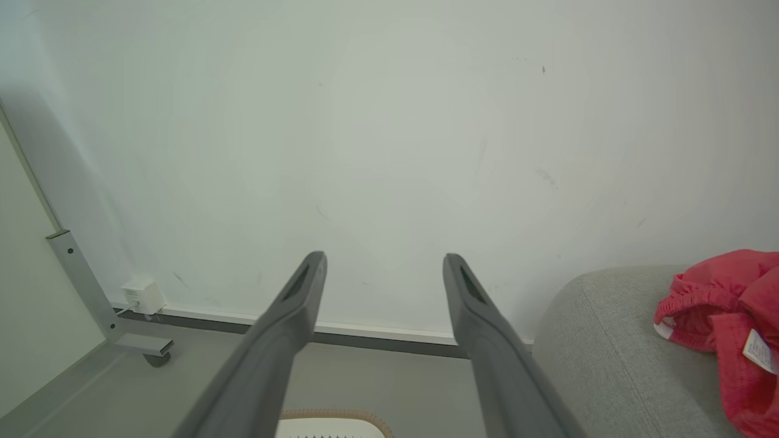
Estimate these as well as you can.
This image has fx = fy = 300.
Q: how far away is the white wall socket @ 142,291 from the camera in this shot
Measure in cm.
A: 76.8
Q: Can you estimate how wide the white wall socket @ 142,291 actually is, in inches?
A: 3.7
